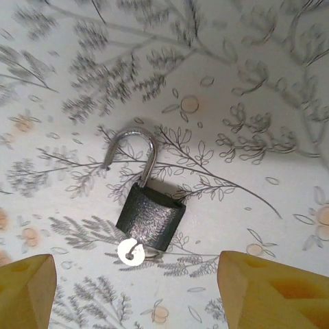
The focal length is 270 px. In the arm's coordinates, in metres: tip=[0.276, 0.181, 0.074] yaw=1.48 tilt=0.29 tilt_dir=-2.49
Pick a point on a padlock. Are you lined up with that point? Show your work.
Padlock: at (151, 217)
Spot straight below the gripper: (154, 210)
Gap right in the image ≈ -0.002 m
Gap up in the image ≈ -0.004 m
Image right, in the arm's axes = (cos(yaw), sin(yaw)) = (cos(1.48), sin(1.48)) = (0.091, 0.996)
Image up, in the arm's axes = (-sin(yaw), cos(yaw)) = (-0.996, 0.091)
Move = gap right × image right + gap up × image up = -0.002 × (0.091, 0.996) + (-0.004) × (-0.996, 0.091) = (0.004, -0.002) m
Goal = tip + move = (0.276, 0.181) + (0.004, -0.002) = (0.280, 0.179) m
Length of the move = √(0.004² + (-0.002)²) = 0.004 m
Lined up (within 0.02 m)? 0.004 < 0.02, so yes
